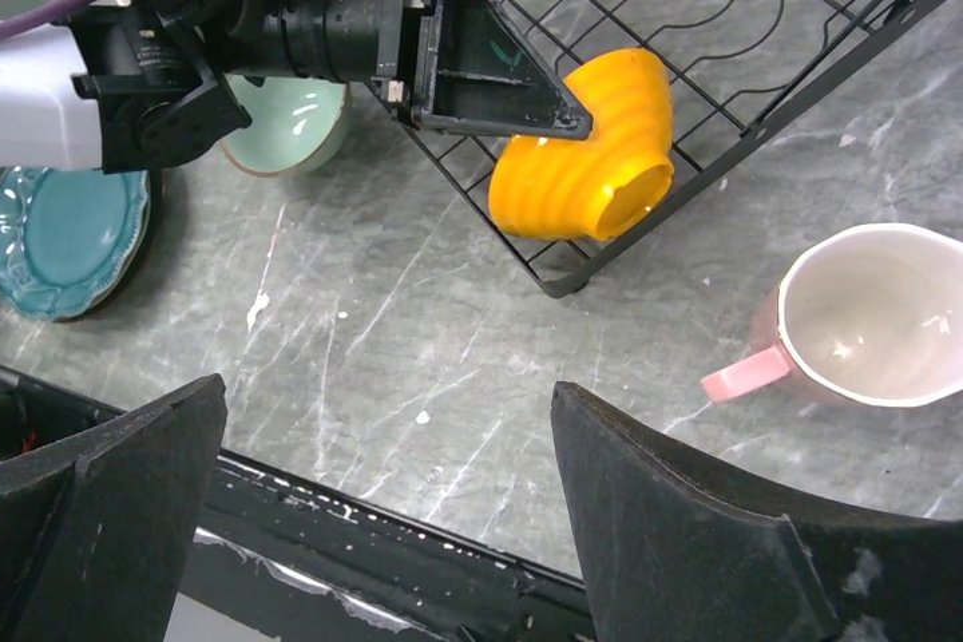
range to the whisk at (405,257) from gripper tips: Can't see any whisk.
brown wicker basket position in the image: Brown wicker basket not visible.
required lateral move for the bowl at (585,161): Right.
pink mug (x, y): (859,314)
